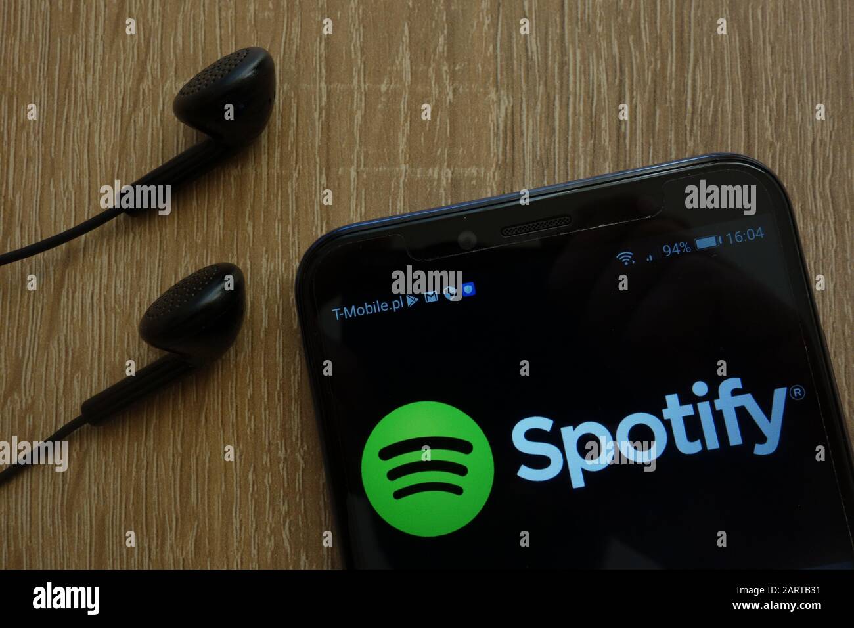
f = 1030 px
Looking at this photo, what's the depth of the earbud at pixel <213, 118>? 145 mm
what is distance between the spot at <301, 396> and the earbud at pixel <213, 118> 41 mm
Based on this photo, what's the distance between the spot at <470, 243> and the spot at <788, 282>? 45 mm
Checking: how far is the spot at <470, 243> from my camera right now? 147 mm
How far does the spot at <301, 396> lie from the point of view of this shot? 150 mm
